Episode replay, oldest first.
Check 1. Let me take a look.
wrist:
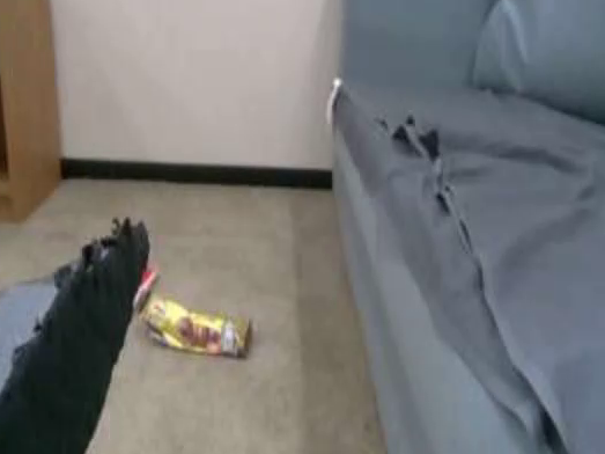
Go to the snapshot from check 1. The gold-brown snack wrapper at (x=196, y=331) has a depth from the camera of 1.0 m.
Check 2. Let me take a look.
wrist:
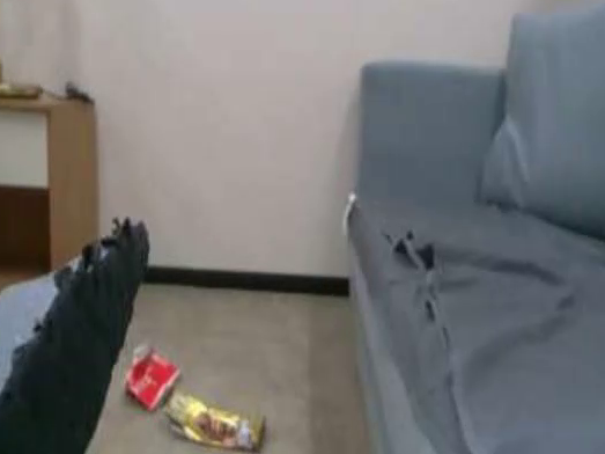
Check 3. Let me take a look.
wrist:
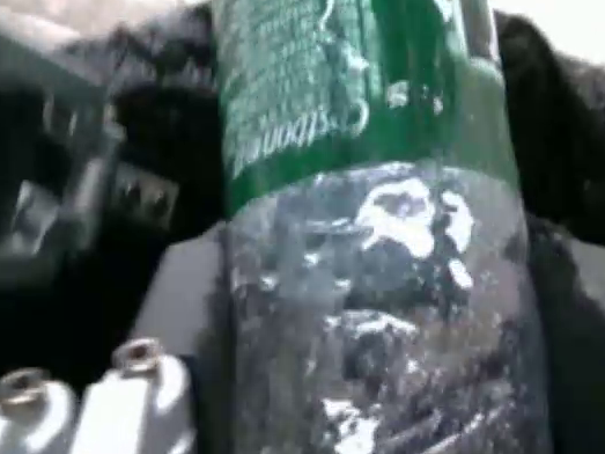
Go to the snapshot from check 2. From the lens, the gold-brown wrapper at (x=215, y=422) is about 1.1 m away.
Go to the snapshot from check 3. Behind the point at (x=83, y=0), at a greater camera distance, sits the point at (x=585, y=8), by 0.2 m.
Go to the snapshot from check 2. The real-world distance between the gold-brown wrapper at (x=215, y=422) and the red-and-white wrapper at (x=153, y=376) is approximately 0.2 m.
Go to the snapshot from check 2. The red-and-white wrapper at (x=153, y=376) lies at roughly 1.3 m from the camera.
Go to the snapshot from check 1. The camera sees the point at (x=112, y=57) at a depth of 1.7 m.
